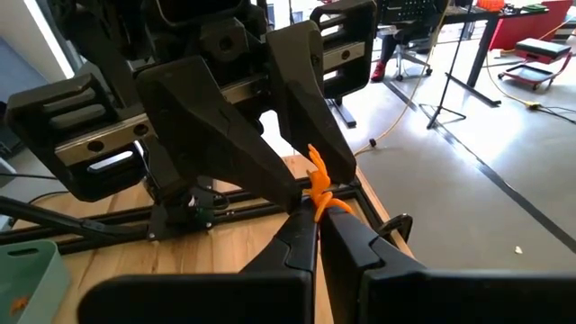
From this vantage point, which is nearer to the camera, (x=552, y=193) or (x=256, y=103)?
(x=256, y=103)

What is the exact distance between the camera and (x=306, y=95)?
129 mm

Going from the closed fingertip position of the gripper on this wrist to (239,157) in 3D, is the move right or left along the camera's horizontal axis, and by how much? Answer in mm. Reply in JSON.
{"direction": "left", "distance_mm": 32}

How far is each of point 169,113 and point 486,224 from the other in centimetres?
191.5

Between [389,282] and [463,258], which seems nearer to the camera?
[389,282]

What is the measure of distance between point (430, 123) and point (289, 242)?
261.9 centimetres

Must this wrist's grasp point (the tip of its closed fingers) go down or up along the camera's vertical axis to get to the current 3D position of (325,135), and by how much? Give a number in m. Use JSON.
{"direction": "up", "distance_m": 0.029}

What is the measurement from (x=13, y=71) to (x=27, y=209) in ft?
9.72

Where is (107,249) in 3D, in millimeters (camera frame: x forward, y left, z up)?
(555, 357, -168)

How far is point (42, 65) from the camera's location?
2805 mm

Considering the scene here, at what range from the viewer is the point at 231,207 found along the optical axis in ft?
2.03

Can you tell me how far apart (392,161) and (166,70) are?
2115 mm

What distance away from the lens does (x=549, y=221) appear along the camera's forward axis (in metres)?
1.61

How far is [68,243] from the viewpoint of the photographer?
55.4 cm

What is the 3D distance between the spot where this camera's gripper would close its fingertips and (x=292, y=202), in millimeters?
12

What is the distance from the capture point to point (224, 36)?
14.3cm

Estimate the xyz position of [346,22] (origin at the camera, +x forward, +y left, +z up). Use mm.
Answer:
(173, -31, 83)

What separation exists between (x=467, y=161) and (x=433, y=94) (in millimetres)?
1026

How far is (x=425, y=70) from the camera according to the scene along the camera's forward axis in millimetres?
3080

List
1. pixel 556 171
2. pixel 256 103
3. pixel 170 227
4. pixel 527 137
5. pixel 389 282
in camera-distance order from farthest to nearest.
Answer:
pixel 527 137 > pixel 556 171 > pixel 170 227 > pixel 256 103 > pixel 389 282

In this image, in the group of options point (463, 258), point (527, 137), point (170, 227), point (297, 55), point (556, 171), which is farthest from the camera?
point (527, 137)

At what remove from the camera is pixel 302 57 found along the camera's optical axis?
0.451 feet

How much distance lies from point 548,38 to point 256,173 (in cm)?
467.5

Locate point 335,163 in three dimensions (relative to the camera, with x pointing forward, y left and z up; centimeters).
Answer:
(11.8, -1.7, 0.0)

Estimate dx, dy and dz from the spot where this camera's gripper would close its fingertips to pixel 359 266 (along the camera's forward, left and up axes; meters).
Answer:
(-0.048, -0.003, -0.004)

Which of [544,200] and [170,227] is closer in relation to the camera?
[170,227]

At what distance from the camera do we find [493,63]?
10.874ft
